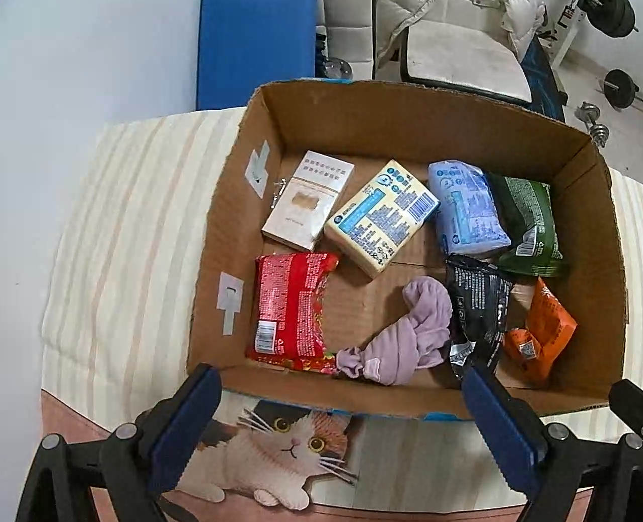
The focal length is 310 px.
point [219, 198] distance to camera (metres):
0.221
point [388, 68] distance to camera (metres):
1.153
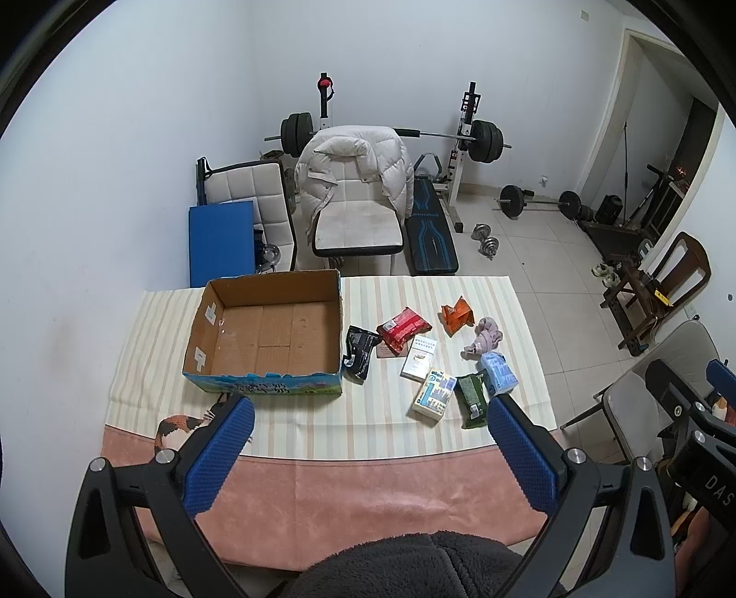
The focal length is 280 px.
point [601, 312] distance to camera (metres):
1.595
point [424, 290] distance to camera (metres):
0.742
